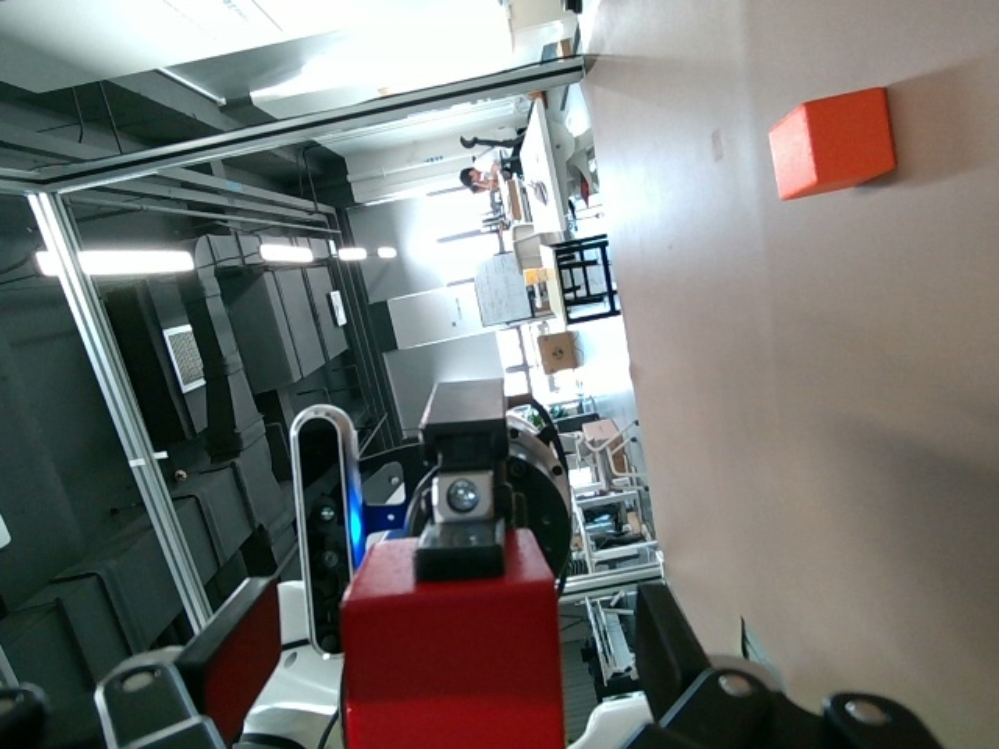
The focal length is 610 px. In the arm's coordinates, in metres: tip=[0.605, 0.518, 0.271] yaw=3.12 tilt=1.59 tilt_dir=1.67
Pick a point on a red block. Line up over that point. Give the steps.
Red block: at (834, 144)
Spot straight below the gripper: (547, 580)
Gap right in the image ~ -0.102 m, after correcting for the viewing angle (in raw pixels, the point is right of the landing spot)
Gap up in the image ~ -0.228 m, after correcting for the viewing angle (in raw pixels, the point is above the landing spot)
Image right, in the arm's axes = (cos(yaw), sin(yaw)) = (cos(3.12), sin(3.12)) = (-1.000, 0.022)
Image up, in the arm's axes = (-sin(yaw), cos(yaw)) = (-0.022, -1.000)
Move = gap right * image right + gap up * image up = -0.102 * (-1.000, 0.022) + (-0.228) * (-0.022, -1.000) = (0.107, 0.226) m
New position = tip + move = (0.605, 0.518) + (0.107, 0.226) = (0.712, 0.744) m
Length of the move = sqrt(0.107**2 + 0.226**2) = 0.250 m
Already lined up (within 0.02 m)? 0.250 >= 0.02, so no
